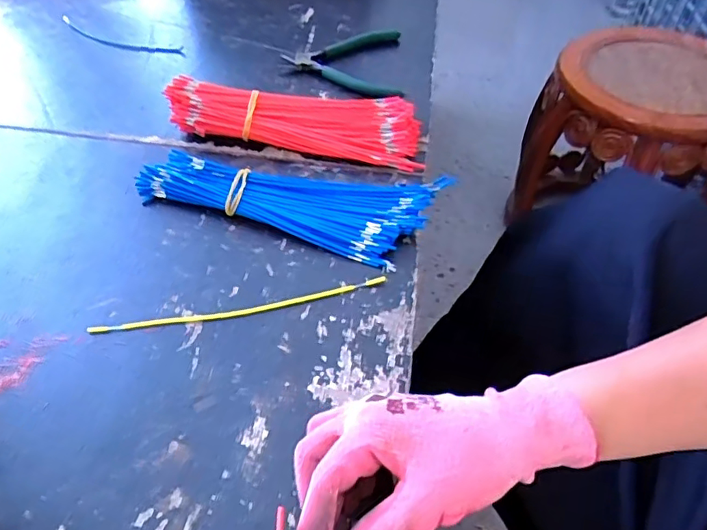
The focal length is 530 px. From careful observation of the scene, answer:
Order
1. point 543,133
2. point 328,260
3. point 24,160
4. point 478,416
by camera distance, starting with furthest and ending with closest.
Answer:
point 543,133 > point 24,160 > point 328,260 > point 478,416

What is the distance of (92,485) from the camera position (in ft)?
1.048

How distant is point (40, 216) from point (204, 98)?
191 mm

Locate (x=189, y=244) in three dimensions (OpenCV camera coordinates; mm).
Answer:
(-141, -18, 444)

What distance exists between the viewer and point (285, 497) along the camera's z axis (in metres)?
0.322

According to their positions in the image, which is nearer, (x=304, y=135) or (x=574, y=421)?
(x=574, y=421)

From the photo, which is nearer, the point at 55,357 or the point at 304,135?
the point at 55,357

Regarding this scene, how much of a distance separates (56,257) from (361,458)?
1.041ft

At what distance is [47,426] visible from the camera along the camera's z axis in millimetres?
339

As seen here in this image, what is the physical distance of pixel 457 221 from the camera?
48.09 inches

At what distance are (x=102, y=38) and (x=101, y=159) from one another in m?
0.268

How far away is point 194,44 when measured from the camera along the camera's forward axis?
25.33 inches

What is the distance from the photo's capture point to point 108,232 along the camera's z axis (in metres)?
0.449

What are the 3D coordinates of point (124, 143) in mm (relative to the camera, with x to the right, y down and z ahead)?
(-231, -123, 515)

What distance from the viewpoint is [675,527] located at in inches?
15.66

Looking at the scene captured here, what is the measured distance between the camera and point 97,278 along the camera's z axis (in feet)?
1.372

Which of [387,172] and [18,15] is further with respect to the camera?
[18,15]

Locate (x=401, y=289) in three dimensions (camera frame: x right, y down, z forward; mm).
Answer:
(36, 19, 421)

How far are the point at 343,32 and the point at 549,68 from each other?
1.236 m

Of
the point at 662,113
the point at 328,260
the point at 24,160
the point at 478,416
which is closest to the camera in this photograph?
the point at 478,416

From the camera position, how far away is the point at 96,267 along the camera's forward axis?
425mm

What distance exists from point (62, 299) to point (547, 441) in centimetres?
35.5

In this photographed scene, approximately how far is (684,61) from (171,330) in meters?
1.013
